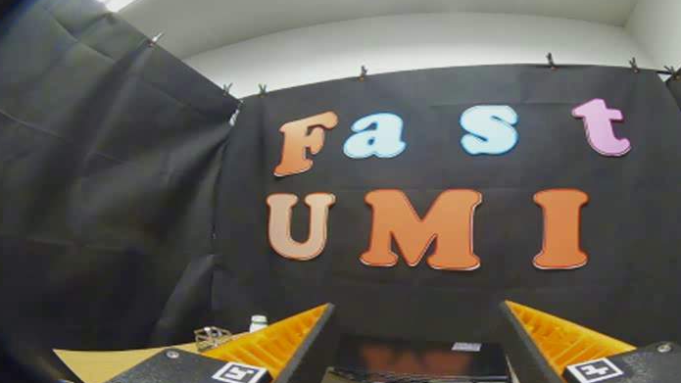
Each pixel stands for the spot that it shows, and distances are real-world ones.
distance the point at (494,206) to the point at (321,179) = 0.598 m
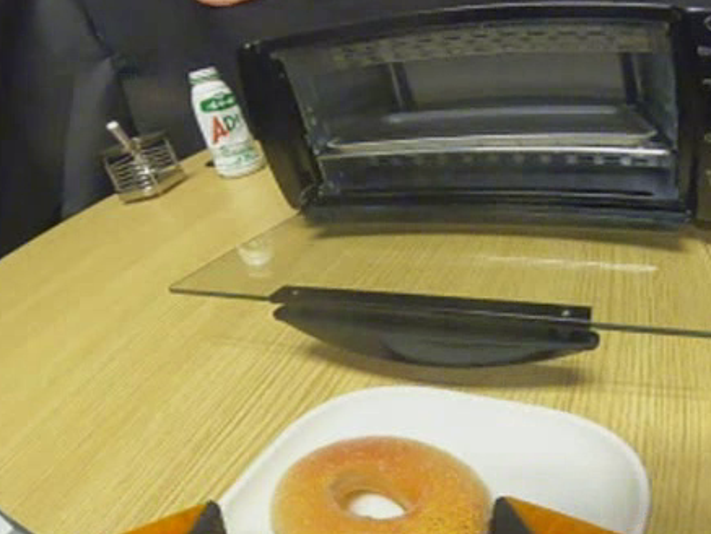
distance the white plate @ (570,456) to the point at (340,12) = 0.874 m
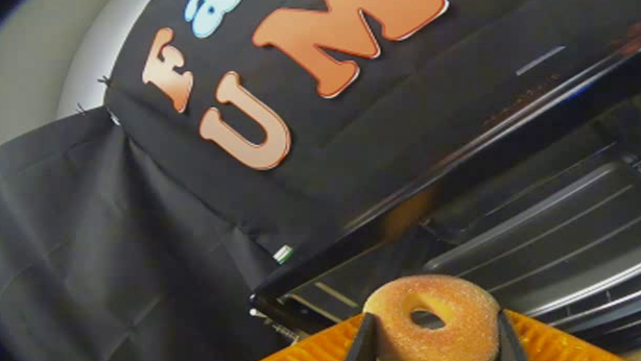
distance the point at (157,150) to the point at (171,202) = 0.231 m
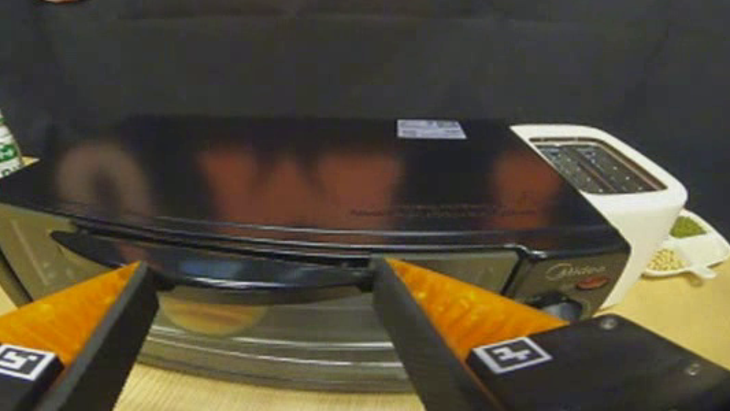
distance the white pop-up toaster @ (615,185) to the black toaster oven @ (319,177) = 0.256 m
